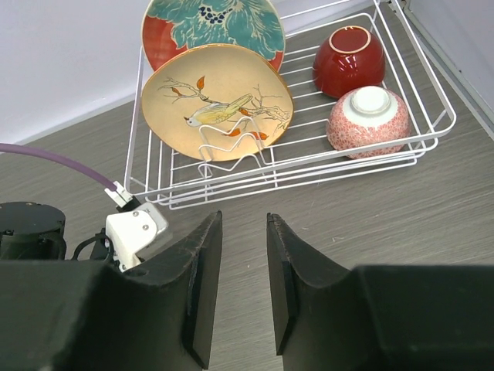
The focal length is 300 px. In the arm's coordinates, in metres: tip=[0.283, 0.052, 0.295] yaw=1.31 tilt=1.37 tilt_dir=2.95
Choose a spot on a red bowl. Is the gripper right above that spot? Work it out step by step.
Red bowl: pixel (350, 61)
Spot straight below the gripper: (311, 297)
Error right in the picture ≈ 0.094 m
Error up in the picture ≈ 0.311 m
Picture right, in the arm's axes = (cos(yaw), sin(yaw)) = (cos(1.31), sin(1.31)) = (0.258, 0.966)
Picture up, in the arm's axes = (-sin(yaw), cos(yaw)) = (-0.966, 0.258)
Move = error right × picture right + error up × picture up = 0.094 × (0.258, 0.966) + 0.311 × (-0.966, 0.258) = (-0.276, 0.171) m
New position = tip + move = (0.283, 0.052) + (-0.276, 0.171) = (0.007, 0.223) m
Length of the move = √((-0.276)² + 0.171²) = 0.325 m
Lined up (within 0.02 m)? 0.325 ≥ 0.02, so no
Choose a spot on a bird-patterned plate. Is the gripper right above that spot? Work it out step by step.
Bird-patterned plate: pixel (213, 85)
Spot straight below the gripper: (311, 297)
Error right in the picture ≈ -0.086 m
Error up in the picture ≈ 0.241 m
Picture right, in the arm's axes = (cos(yaw), sin(yaw)) = (cos(1.31), sin(1.31)) = (0.258, 0.966)
Picture up, in the arm's axes = (-sin(yaw), cos(yaw)) = (-0.966, 0.258)
Move = error right × picture right + error up × picture up = -0.086 × (0.258, 0.966) + 0.241 × (-0.966, 0.258) = (-0.255, -0.021) m
New position = tip + move = (0.283, 0.052) + (-0.255, -0.021) = (0.028, 0.031) m
Length of the move = √((-0.255)² + (-0.021)²) = 0.256 m
Lined up (within 0.02 m)? 0.256 ≥ 0.02, so no
